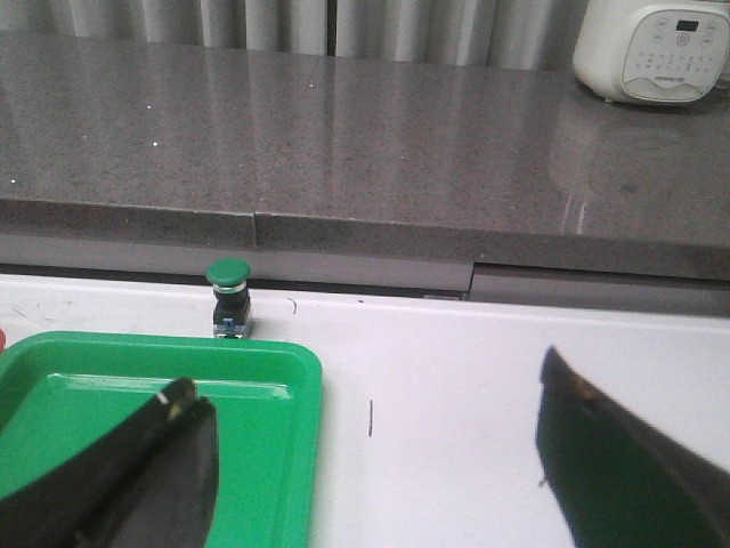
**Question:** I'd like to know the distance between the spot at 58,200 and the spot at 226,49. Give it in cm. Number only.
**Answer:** 62.5

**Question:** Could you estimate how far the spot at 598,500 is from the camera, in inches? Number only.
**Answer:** 3.5

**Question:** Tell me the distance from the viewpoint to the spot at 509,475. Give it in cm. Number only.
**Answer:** 43.0

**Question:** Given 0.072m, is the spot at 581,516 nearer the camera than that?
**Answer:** no

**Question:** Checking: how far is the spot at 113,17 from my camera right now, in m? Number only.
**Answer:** 1.094

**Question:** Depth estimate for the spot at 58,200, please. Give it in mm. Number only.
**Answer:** 552

